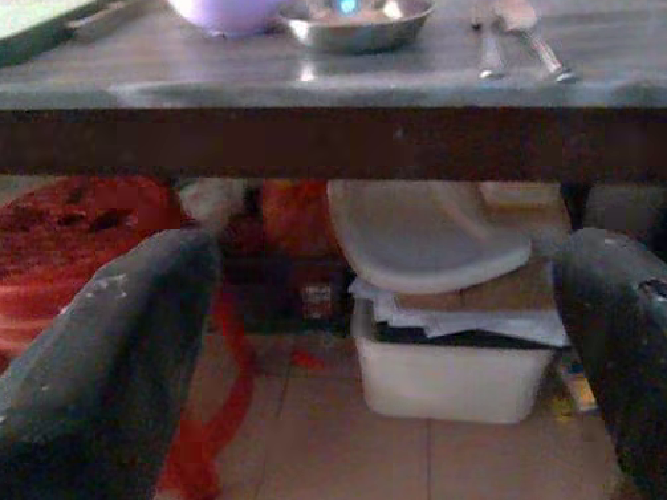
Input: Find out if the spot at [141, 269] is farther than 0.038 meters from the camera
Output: Yes.
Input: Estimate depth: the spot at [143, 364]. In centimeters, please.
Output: Roughly 7.1 centimeters.
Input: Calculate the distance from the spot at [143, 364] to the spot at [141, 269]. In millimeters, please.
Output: Roughly 14 millimeters.
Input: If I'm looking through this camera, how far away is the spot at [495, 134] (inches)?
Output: Roughly 15.6 inches.
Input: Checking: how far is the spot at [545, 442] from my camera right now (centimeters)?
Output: Roughly 92.2 centimeters.
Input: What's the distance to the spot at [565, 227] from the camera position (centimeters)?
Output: Roughly 92.9 centimeters.
